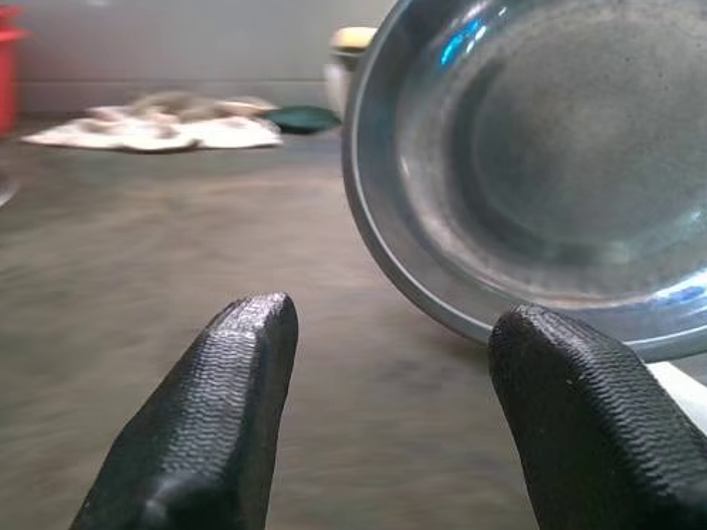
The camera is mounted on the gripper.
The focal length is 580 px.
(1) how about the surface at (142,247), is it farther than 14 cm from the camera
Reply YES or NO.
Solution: YES
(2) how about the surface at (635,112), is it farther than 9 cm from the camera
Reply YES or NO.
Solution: YES
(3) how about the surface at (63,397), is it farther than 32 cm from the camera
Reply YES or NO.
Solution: NO
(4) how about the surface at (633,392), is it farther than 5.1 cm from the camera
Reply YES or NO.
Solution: YES
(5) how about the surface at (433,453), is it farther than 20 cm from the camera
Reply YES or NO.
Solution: NO
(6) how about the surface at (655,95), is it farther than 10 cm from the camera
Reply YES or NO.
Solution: YES
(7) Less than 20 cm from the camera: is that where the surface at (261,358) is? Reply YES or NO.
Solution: YES
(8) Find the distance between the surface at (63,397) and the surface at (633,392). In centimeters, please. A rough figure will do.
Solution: 18 cm
